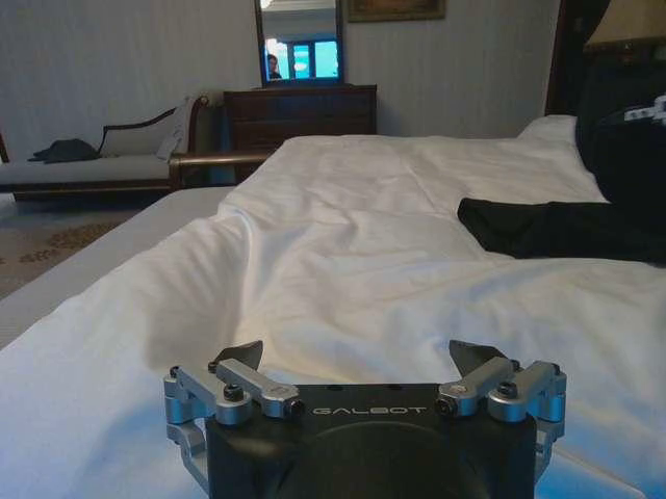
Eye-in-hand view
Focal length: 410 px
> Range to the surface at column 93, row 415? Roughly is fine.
Depth: 239 mm.
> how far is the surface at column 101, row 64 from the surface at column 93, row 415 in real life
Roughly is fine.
Around 3990 mm, point to point.
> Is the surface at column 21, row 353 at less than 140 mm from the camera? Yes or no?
no
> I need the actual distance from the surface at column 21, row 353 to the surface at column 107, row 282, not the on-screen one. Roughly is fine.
My estimate is 92 mm.
